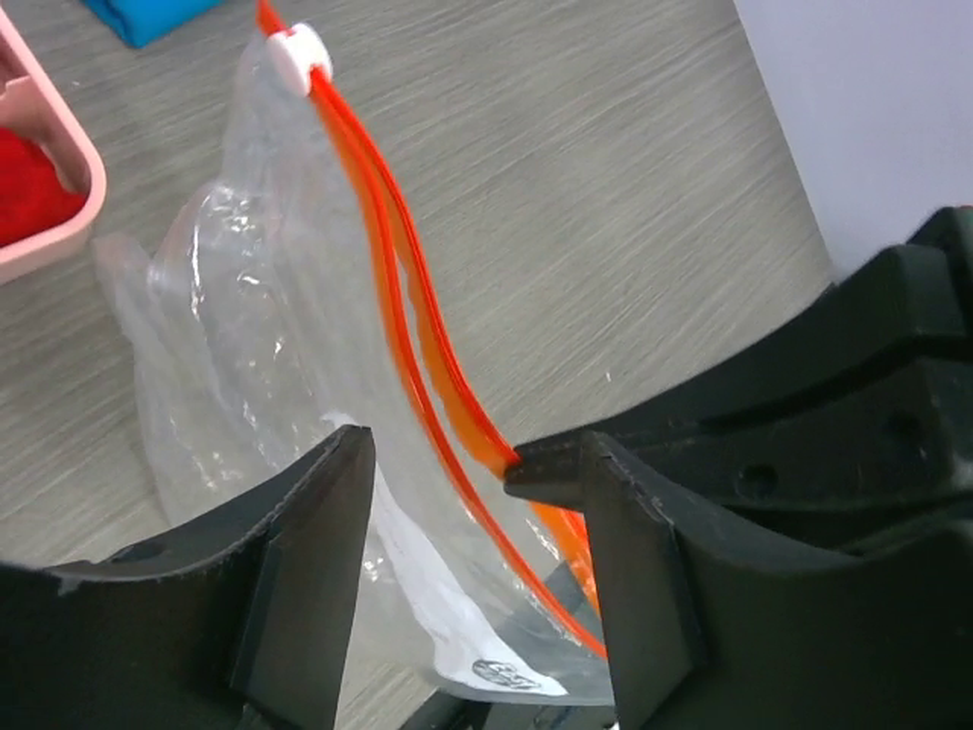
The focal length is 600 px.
**Moving forward 300mm along where it's aimed, does the hand stay short of the pink tray @ (x=35, y=110)? (yes/no)**
no

**lateral delta fingertips to the pink tray @ (x=35, y=110)
Roughly is fine.**
left 189mm

